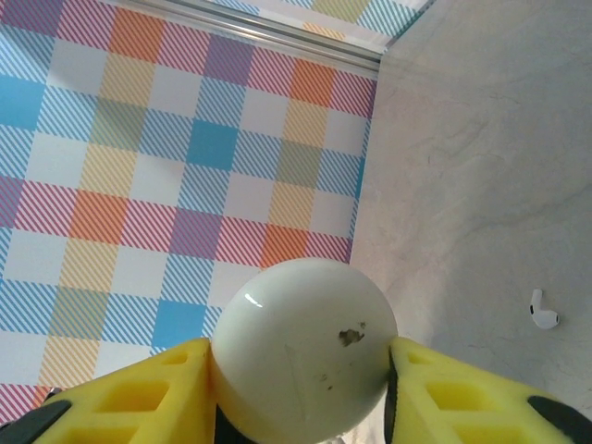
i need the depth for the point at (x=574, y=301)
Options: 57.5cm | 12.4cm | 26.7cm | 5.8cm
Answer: 26.7cm
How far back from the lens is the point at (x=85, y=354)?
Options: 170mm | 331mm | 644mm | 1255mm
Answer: 644mm
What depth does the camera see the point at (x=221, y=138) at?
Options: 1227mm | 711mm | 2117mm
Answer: 711mm
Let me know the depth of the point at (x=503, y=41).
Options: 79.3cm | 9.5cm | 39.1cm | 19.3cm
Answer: 39.1cm
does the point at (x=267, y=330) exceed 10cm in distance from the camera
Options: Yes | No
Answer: No
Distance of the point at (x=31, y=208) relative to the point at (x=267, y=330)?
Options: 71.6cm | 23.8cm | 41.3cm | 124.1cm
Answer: 71.6cm
